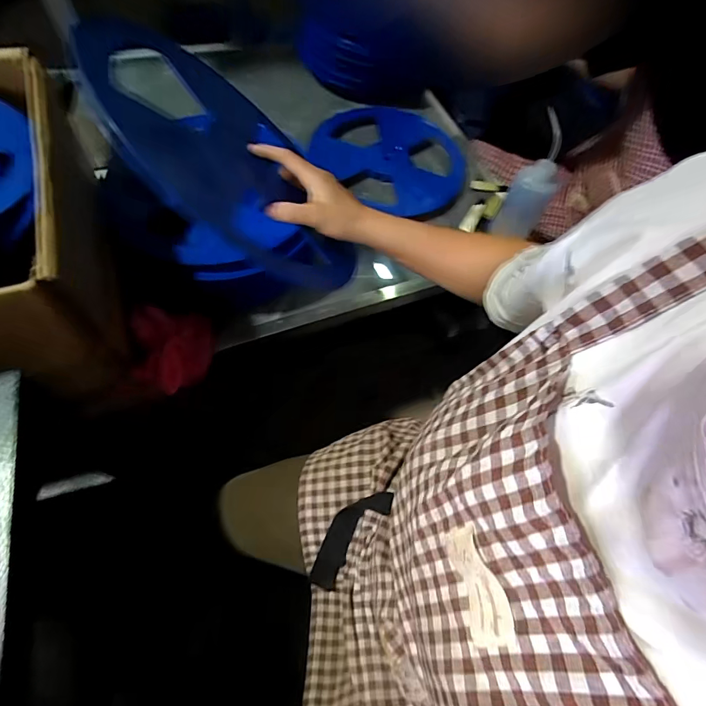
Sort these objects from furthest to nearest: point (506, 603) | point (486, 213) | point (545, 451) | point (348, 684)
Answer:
point (486, 213)
point (348, 684)
point (506, 603)
point (545, 451)

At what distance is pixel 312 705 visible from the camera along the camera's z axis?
463 mm

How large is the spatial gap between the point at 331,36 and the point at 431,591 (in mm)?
1053

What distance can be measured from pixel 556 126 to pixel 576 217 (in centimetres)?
34.5

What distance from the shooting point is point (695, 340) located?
0.600 ft

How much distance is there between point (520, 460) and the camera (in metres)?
0.22

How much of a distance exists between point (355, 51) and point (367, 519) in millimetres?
976

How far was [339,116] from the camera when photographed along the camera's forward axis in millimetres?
917

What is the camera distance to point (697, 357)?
0.18 metres

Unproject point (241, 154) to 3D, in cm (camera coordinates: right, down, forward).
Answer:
(-12.1, -21.6, 45.1)

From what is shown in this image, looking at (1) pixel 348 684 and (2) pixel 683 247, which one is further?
(1) pixel 348 684

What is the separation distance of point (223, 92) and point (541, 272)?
1.502 ft

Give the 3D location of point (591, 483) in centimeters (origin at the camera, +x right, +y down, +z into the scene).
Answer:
(11.9, 6.5, 20.8)

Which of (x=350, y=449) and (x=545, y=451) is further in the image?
(x=350, y=449)

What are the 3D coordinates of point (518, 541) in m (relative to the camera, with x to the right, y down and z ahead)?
(0.085, 0.097, 0.214)

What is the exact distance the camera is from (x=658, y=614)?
165mm

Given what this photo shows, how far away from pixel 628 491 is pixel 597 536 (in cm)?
2.8

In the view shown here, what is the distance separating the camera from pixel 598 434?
0.693 ft

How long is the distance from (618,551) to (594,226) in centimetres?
18.7

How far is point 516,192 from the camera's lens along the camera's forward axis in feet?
2.47

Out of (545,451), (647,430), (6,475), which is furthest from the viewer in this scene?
(6,475)

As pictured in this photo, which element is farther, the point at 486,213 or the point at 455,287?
the point at 486,213

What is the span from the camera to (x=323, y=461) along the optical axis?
55.0 cm
